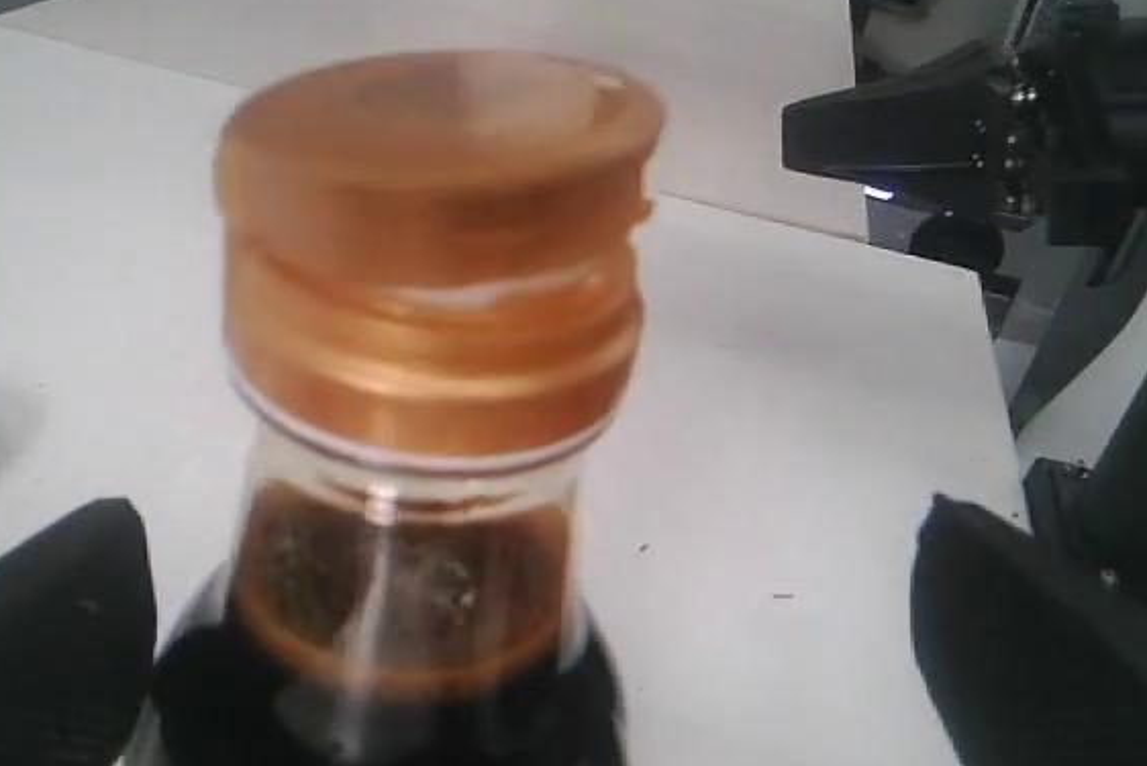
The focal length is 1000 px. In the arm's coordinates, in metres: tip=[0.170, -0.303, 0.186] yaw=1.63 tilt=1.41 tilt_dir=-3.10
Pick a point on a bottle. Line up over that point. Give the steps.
Bottle: at (390, 668)
Going straight down, the gripper lands: below the image
Gap right in the image ~ -0.016 m
Gap up in the image ~ -0.021 m (measured in the arm's xy plane; from this camera angle, the point appears above the landing spot)
Image right, in the arm's axes = (cos(yaw), sin(yaw)) = (cos(1.63), sin(1.63)) = (-0.059, 0.998)
Image up, in the arm's axes = (-sin(yaw), cos(yaw)) = (-0.998, -0.059)
Move = gap right * image right + gap up * image up = -0.016 * (-0.059, 0.998) + (-0.021) * (-0.998, -0.059) = (0.022, -0.015) m
New position = tip + move = (0.170, -0.303) + (0.022, -0.015) = (0.192, -0.318) m
Length of the move = sqrt(0.022**2 + (-0.015)**2) = 0.027 m
Already lined up (within 0.02 m)? 0.027 >= 0.02, so no
